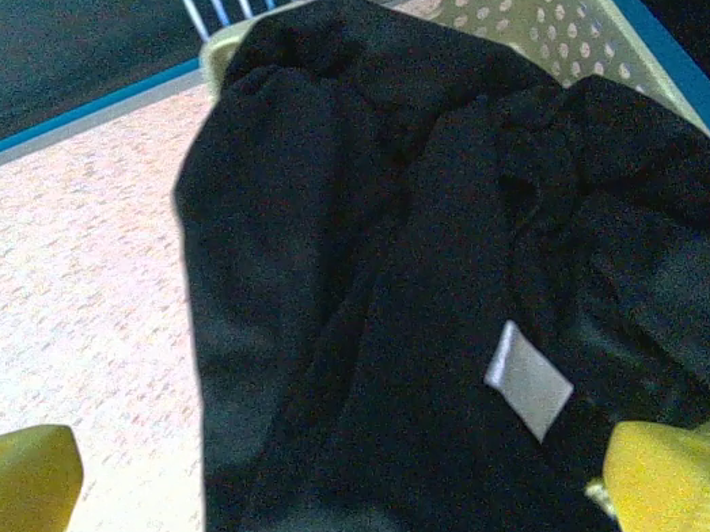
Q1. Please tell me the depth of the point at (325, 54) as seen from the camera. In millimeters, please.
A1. 265 millimeters.

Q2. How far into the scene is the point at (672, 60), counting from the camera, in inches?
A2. 14.1 inches.

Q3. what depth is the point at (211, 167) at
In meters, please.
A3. 0.220 meters.

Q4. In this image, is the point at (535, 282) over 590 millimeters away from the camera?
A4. No.

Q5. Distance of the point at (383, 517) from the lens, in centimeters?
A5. 17.9 centimeters.

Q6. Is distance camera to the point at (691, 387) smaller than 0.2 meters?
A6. No.

